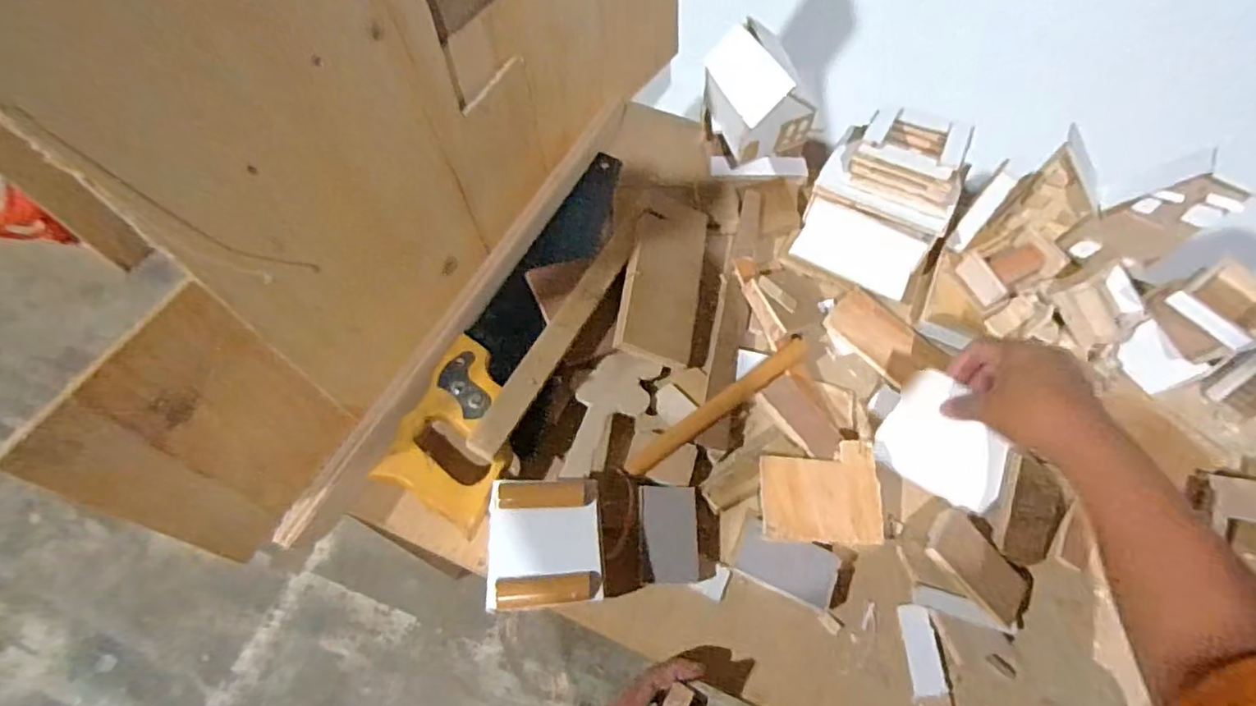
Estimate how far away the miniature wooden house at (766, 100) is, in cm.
56.8
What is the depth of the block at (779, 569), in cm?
47.3
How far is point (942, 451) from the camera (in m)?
0.486
